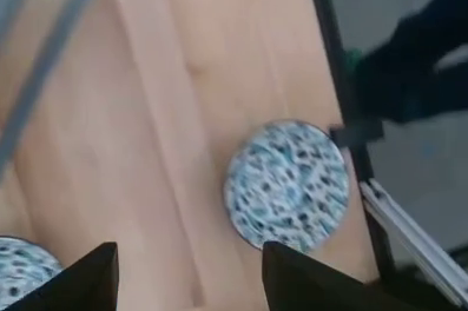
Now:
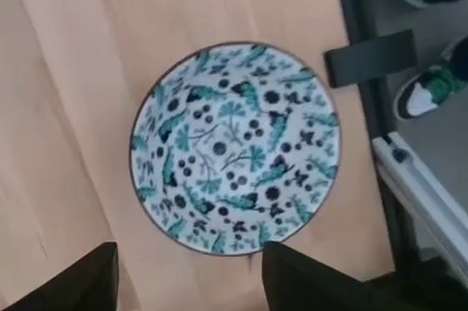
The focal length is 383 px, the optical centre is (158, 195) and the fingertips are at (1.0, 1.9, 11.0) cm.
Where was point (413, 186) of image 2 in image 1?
[389, 214]
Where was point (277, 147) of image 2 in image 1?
[304, 187]
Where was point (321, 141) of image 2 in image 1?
[336, 183]
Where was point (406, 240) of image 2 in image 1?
[385, 255]
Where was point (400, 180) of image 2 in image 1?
[380, 211]
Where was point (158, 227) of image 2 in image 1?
[241, 236]
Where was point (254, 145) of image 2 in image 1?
[288, 186]
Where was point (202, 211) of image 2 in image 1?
[258, 229]
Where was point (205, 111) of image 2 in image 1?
[258, 162]
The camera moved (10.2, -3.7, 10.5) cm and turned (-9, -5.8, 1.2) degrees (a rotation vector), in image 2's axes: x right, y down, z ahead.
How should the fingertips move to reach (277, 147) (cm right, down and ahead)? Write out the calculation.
In image 1: (304, 187)
Lens distortion: small
With the camera's turn undone = (304, 187) rotated by (9, 5.8, -1.2) degrees = (353, 121)
Shift in x = 353 − 277 = 76 px
Pixels from centre = 353 − 158 = 195 px
Depth = (focal length × move right − pixels from centre × move ahead) ÷ shift = (383 × 10.2 − 195 × 10.5) ÷ 76 = (3906.6 − 2047.5) ÷ 76 = 1859.1 ÷ 76 = 24.5 cm
Right of the camera = (x − centre x) × depth ÷ focal length = (277 − 158) × 24.5 ÷ 383 = 7.6 cm
Down from the camera = (y − centre y) × depth ÷ focal length = (147 − 195) × 24.5 ÷ 383 = -3.1 cm
From the fingertips = (right, down, depth) − fingertips = (7.6, -3.1, 24.5) − (1.0, 1.9, 11.0) = (6.6, -5.0, 13.5) cm
If I closed now, would that point be between the fingertips? no
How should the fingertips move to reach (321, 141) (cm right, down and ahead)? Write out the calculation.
In image 1: (336, 183)
Lens distortion: small
With the camera's turn undone = (336, 183) rotated by (9, 5.8, -1.2) degrees = (389, 115)
Shift in x = 389 − 321 = 68 px
Pixels from centre = 389 − 158 = 231 px
Depth = (focal length × move right − pixels from centre × move ahead) ÷ shift = (383 × 10.2 − 231 × 10.5) ÷ 68 = (3906.6 − 2425.5) ÷ 68 = 1481.1 ÷ 68 = 21.8 cm
Right of the camera = (x − centre x) × depth ÷ focal length = (321 − 158) × 21.8 ÷ 383 = 9.3 cm
Down from the camera = (y − centre y) × depth ÷ focal length = (141 − 195) × 21.8 ÷ 383 = -3.1 cm
From the fingertips = (right, down, depth) − fingertips = (9.3, -3.1, 21.8) − (1.0, 1.9, 11.0) = (8.3, -5.0, 10.8) cm
If I closed now, would that point be between the fingertips? no
